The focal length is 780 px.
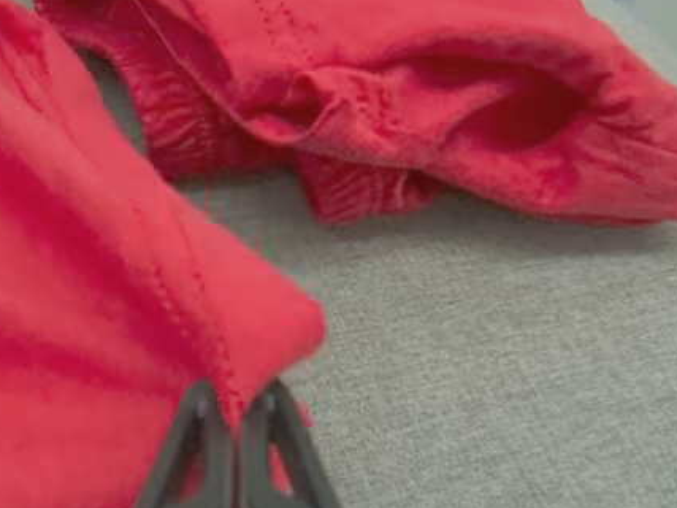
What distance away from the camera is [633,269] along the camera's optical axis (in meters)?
0.221

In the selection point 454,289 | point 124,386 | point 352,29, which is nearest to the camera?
point 124,386

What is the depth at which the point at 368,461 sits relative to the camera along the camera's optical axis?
16.3 centimetres

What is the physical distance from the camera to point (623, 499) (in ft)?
0.568

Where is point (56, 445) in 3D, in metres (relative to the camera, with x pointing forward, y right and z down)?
(0.126, -0.048, 0.033)

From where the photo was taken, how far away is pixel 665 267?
0.225 metres

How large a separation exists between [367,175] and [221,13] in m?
0.052

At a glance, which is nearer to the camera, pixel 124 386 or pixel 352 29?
pixel 124 386

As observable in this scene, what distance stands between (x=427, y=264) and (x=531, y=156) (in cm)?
3.5

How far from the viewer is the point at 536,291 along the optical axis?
8.18 inches

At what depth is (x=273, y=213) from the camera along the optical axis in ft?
0.665

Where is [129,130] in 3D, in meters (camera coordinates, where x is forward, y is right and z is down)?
(0.211, -0.057, -0.034)

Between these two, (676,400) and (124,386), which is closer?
(124,386)

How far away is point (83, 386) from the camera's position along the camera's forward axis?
133 millimetres

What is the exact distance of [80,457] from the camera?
126 millimetres

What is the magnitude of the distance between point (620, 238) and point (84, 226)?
0.493 ft

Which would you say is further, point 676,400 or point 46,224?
point 676,400

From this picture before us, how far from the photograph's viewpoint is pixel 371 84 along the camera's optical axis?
0.165 metres

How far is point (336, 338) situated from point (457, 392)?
29 millimetres

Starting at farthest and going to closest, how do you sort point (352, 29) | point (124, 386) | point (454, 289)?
point (454, 289)
point (352, 29)
point (124, 386)

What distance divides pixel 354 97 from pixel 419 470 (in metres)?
0.078

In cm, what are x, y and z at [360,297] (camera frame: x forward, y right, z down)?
(19.2, 0.5, 1.0)

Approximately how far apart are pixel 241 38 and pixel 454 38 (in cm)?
4.7
